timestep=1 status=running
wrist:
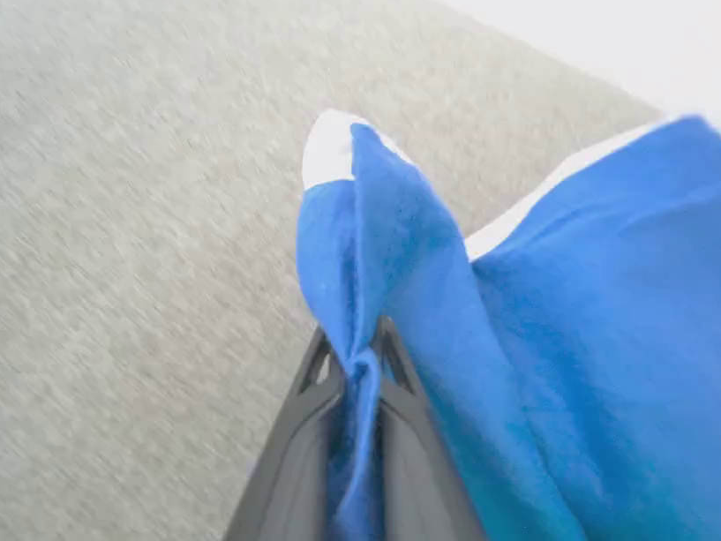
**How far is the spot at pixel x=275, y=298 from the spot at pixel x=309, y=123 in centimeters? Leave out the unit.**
8.8

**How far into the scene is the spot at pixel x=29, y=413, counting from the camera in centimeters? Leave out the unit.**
13.2

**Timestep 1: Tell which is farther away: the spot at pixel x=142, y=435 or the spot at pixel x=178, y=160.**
spot at pixel x=178, y=160

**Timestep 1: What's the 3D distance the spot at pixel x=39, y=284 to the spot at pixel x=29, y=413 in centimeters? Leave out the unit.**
4.4

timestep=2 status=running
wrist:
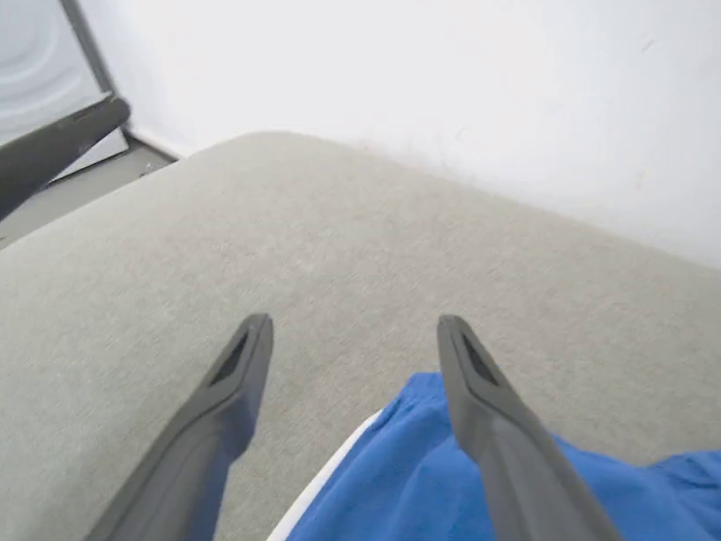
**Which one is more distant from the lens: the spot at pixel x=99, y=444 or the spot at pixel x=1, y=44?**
spot at pixel x=1, y=44

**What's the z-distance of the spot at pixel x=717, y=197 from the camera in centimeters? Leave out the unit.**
41.8

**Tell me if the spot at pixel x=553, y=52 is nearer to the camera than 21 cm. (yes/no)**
No

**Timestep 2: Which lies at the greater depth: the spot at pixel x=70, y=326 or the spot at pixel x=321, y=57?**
spot at pixel x=321, y=57

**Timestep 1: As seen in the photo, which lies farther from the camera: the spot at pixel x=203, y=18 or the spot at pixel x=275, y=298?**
spot at pixel x=203, y=18

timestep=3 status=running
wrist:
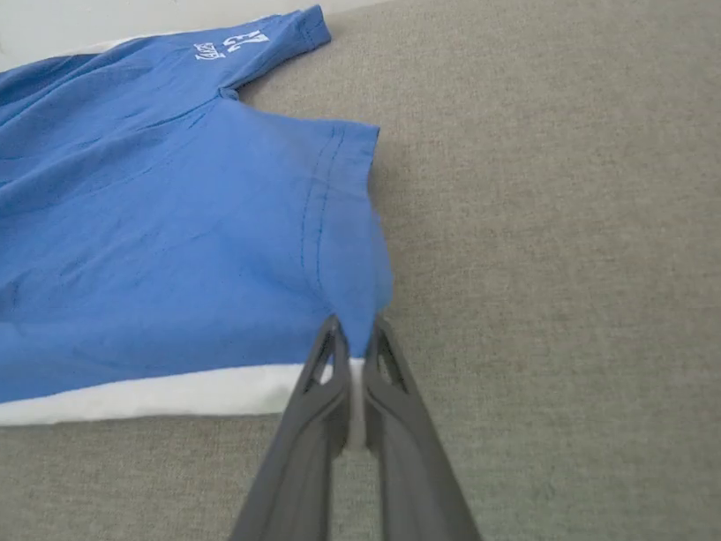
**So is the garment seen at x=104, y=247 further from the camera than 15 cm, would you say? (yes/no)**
Yes

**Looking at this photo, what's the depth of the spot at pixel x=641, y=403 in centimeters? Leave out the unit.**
13.8

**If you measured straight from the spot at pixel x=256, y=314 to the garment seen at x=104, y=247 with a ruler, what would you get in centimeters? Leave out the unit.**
9.8

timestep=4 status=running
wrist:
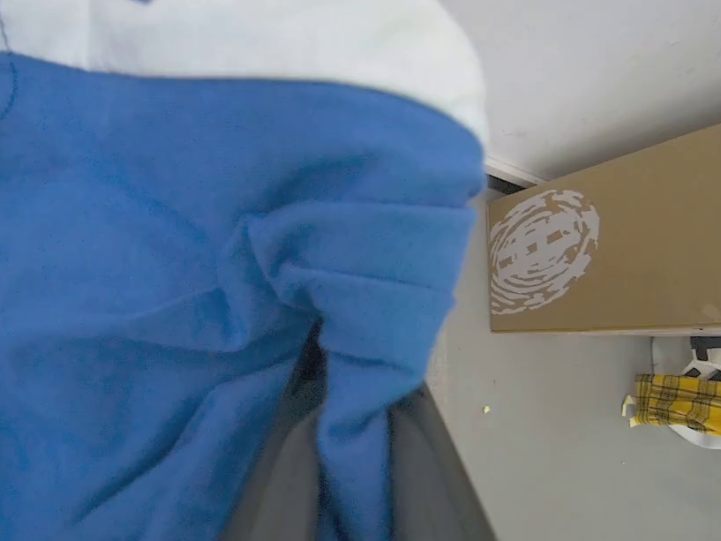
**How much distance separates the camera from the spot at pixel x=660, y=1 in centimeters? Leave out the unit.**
40.3

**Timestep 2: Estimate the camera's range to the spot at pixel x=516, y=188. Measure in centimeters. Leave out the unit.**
58.5

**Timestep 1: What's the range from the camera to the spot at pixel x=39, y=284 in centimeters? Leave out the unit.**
14.8

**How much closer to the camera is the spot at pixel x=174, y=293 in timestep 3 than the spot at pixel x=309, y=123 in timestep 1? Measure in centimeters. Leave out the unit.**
3.0

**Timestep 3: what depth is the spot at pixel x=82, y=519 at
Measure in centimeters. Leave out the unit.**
15.8

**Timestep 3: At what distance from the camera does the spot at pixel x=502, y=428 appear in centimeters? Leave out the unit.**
14.3

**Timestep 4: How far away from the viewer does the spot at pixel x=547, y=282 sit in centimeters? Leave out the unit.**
66.5

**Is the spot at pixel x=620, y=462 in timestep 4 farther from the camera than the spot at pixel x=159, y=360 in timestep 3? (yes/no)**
Yes

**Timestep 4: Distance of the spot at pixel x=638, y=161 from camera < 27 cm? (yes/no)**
No

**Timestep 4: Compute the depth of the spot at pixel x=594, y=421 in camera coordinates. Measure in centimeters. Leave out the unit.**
83.2

